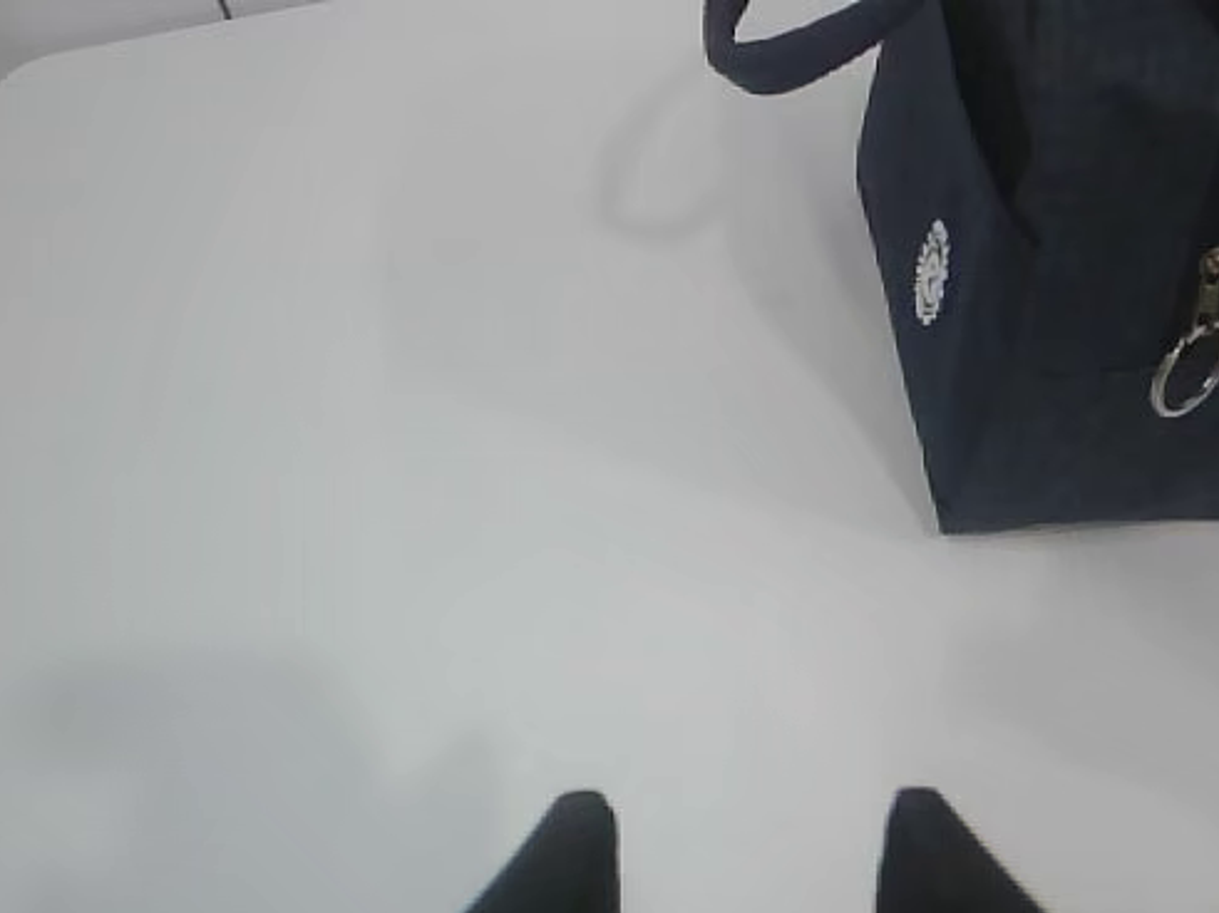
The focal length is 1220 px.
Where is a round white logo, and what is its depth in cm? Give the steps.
Location: (934, 249)
Endpoints: (924, 326), (939, 223)
Apparent size = √((939 − 924)² + (326 − 223)²) = 104 px
True size ≈ 3.4 cm
Distance = focal length × true size ÷ apparent size = 1220 × 3.4 ÷ 104 = 39.9 cm
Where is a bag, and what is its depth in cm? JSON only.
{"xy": [1128, 197], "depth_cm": 30.8}
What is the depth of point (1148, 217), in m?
0.312
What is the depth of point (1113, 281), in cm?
32.6
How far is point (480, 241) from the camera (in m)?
0.535
